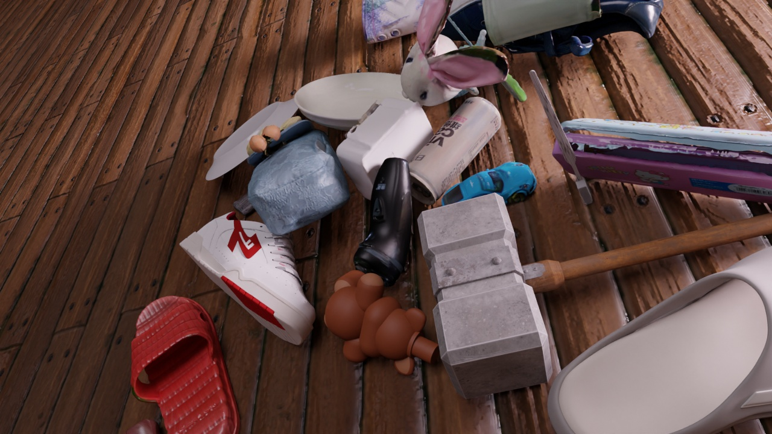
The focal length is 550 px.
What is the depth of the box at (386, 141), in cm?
67.1
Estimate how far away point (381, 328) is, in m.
0.51
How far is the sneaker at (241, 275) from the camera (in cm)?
65.3
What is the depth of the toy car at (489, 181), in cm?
60.8
